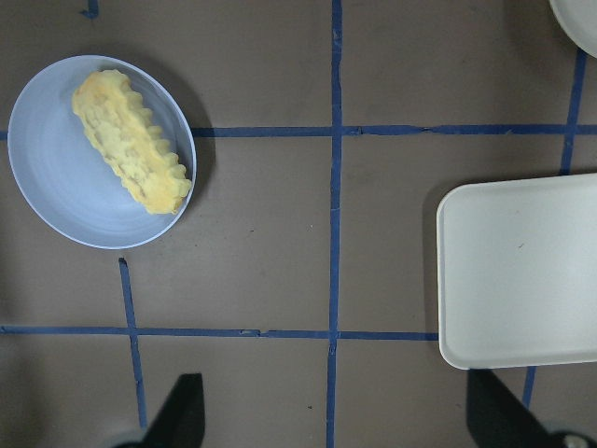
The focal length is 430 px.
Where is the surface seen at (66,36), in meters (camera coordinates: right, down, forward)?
(-0.239, -0.192, 0.442)

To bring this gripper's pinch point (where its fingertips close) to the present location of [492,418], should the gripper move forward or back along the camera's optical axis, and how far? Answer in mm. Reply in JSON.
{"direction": "back", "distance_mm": 35}

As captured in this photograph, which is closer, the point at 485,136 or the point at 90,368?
the point at 485,136

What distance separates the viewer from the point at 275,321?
1.691 feet

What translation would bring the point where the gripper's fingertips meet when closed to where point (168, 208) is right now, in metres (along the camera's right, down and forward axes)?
(-0.144, -0.073, 0.274)

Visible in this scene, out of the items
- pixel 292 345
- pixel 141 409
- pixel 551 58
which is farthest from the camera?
pixel 141 409

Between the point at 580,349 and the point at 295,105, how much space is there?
0.429 metres

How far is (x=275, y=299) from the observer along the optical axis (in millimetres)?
507

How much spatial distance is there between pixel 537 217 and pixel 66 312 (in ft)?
1.819

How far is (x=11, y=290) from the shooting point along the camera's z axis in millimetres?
526

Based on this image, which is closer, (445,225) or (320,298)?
(445,225)

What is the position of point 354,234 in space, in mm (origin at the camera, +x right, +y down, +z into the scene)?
(60, 12, 481)

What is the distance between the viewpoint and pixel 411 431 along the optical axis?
1.795 ft

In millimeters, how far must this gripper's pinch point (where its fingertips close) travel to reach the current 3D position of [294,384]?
403

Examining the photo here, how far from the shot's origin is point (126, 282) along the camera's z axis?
51.4 cm

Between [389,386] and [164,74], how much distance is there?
0.440 metres

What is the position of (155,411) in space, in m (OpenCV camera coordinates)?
(-0.188, 0.242, 0.560)

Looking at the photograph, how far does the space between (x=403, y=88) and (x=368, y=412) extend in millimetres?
387

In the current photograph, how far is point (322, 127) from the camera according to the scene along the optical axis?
0.451 m

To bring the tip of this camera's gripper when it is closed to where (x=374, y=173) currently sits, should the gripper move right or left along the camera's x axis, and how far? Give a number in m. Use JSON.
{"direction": "right", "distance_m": 0.067}

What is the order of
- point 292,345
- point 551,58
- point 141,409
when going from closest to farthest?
1. point 551,58
2. point 292,345
3. point 141,409

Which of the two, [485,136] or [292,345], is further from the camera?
[292,345]

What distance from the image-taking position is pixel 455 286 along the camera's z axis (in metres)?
0.488

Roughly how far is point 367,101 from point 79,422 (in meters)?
0.546

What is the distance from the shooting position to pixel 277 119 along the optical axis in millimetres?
452

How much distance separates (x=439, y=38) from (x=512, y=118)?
0.357 feet

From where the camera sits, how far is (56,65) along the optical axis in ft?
1.393
